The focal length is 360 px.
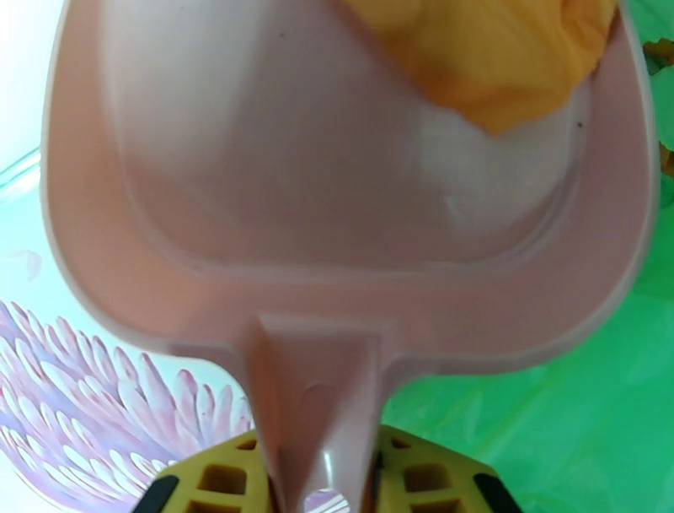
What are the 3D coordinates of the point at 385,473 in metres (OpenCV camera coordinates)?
(0.012, 0.045, 0.066)

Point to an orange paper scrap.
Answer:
(505, 59)

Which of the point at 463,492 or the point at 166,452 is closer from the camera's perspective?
the point at 463,492

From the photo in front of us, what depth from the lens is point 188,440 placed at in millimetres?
323

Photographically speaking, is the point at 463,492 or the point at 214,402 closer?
the point at 463,492

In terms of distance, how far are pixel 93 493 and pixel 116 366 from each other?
175 millimetres

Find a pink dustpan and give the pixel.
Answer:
(338, 211)

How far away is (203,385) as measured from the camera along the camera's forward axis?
1.108ft

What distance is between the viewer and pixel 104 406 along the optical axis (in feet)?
0.997

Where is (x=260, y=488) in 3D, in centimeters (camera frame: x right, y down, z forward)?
(-1.4, 4.6, 6.1)

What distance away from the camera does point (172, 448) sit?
0.316 metres

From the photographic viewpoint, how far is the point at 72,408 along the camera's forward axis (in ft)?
0.951

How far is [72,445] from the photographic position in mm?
280

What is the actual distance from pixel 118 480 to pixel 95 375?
0.418 ft

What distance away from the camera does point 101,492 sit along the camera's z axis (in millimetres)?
275

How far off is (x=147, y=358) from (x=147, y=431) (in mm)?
84

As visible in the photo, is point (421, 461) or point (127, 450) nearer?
point (421, 461)

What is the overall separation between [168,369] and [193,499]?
12.38 inches

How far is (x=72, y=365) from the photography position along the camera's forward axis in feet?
0.983
